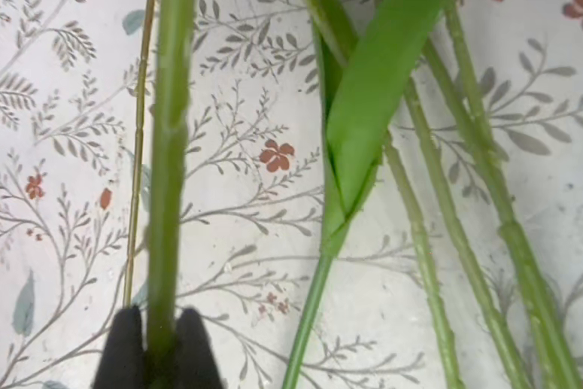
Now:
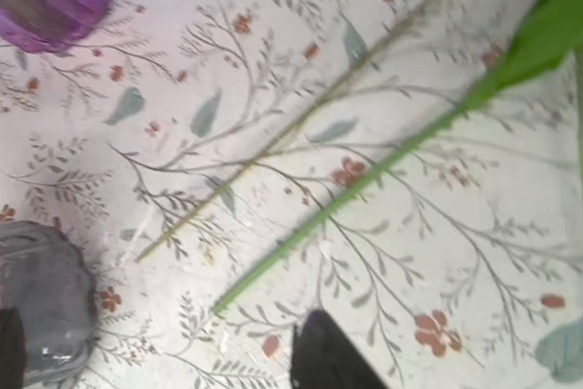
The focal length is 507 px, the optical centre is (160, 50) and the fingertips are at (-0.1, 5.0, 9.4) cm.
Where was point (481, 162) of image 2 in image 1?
[292, 280]
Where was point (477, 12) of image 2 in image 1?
[243, 108]
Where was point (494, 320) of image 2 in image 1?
out of view
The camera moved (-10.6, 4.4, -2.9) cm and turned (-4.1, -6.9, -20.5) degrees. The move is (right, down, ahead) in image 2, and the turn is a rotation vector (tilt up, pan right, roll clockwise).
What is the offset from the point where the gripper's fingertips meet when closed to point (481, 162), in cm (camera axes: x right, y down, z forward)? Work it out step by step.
Same point in image 1: (292, 280)
Lens distortion: small
Corrected for the turn = (292, 280) rotated by (4.1, 6.9, 20.5) degrees = (269, 286)
Shift in x = 269 - 481 = -212 px
Pixels from centre = 269 - 160 = 109 px
Depth = (focal length · move right - pixels from centre · move ahead) / shift = (507 · (-10.6) - 109 · (-2.9)) / (-212) = (-5374.2 - (-316.1)) / (-212) = -5058.1 / (-212) = 23.9 cm
Right of the camera ≈ 15.2 cm
Down from the camera ≈ 4.9 cm
Offset = (right, down, depth) - fingertips = (15.2, 4.9, 23.9) - (-0.1, 5.0, 9.4) = (15.3, -0.1, 14.5) cm
Would the fingertips close on that exact spot? no
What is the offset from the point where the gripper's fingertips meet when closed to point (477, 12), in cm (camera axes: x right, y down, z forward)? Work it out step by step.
Same point in image 1: (243, 108)
Lens distortion: small
Corrected for the turn = (243, 108) rotated by (4.1, 6.9, 20.5) degrees = (285, 110)
Shift in x = 285 - 477 = -192 px
Pixels from centre = 285 - 160 = 125 px
Depth = (focal length · move right - pixels from centre · move ahead) / shift = (507 · (-10.6) - 125 · (-2.9)) / (-192) = (-5374.2 - (-362.5)) / (-192) = -5011.7 / (-192) = 26.1 cm
Right of the camera ≈ 16.4 cm
Down from the camera ≈ -1.8 cm
Offset = (right, down, depth) - fingertips = (16.4, -1.8, 26.1) - (-0.1, 5.0, 9.4) = (16.5, -6.8, 16.7) cm
Would the fingertips close on that exact spot? no
